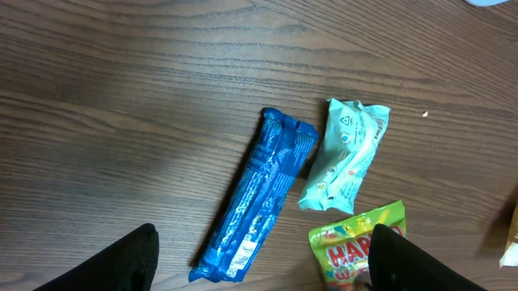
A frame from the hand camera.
### where's the long blue packet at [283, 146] relative to the fingertips? xyz in centimetres, axes x right, y down, z forward
(2.3, -3.3, 15.6)

### position of the barcode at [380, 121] wrt camera, x right, y down, z forward, units centimetres?
(12.8, -2.6, 28.0)

